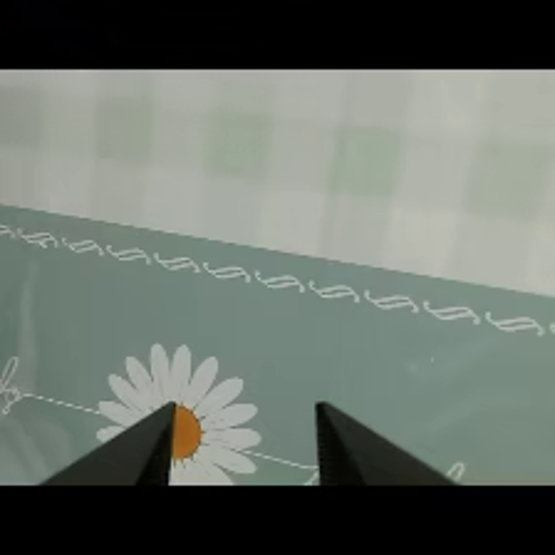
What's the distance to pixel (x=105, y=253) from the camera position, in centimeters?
41.1
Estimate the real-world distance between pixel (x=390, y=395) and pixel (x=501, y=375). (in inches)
2.6
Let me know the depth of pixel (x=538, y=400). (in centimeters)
34.2
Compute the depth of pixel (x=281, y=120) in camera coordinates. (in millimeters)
360
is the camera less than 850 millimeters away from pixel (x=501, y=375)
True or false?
True
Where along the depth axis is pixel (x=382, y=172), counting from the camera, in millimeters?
349
